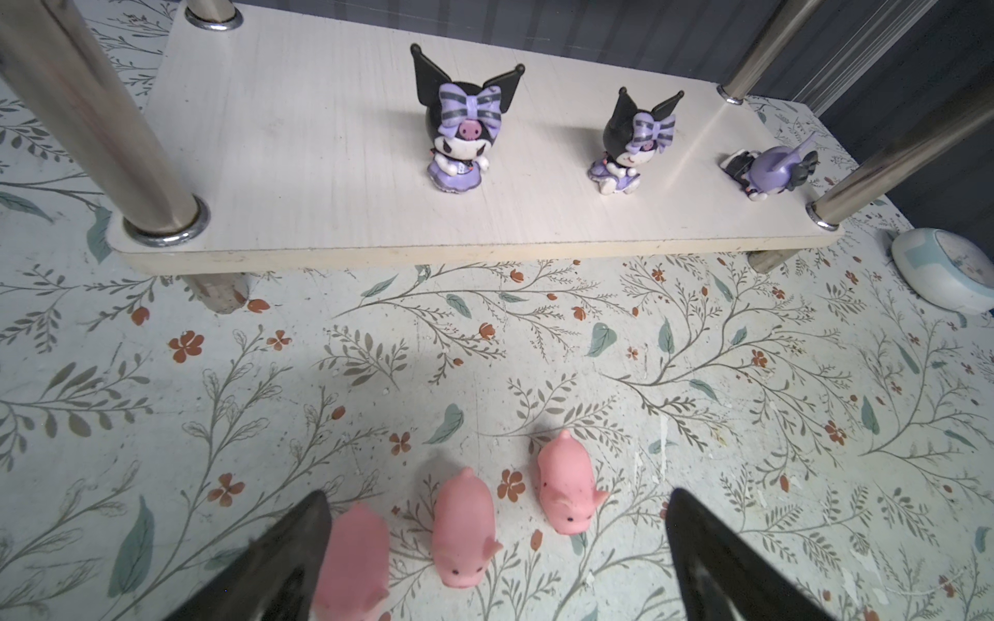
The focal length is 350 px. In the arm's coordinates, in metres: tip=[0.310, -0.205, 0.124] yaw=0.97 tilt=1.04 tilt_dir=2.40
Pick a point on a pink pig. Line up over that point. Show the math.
Pink pig: pixel (464, 537)
Where the gripper would land: (451, 526)
Offset right in the image ≈ 0.006 m
Offset up in the image ≈ -0.004 m
Image right, in the arm's axes = (cos(yaw), sin(yaw)) = (cos(0.97), sin(0.97)) = (0.565, 0.825)
Image up, in the arm's axes = (-sin(yaw), cos(yaw)) = (-0.825, 0.565)
Move = offset right × image right + offset up × image up = 0.006 × (0.565, 0.825) + (-0.004) × (-0.825, 0.565) = (0.007, 0.003) m
Target = tip + move = (0.310, -0.205) + (0.007, 0.003) = (0.317, -0.202) m
Distance to move = √(0.007² + 0.003²) = 0.008 m
Already lined up (within 0.02 m)? 0.008 < 0.02, so yes
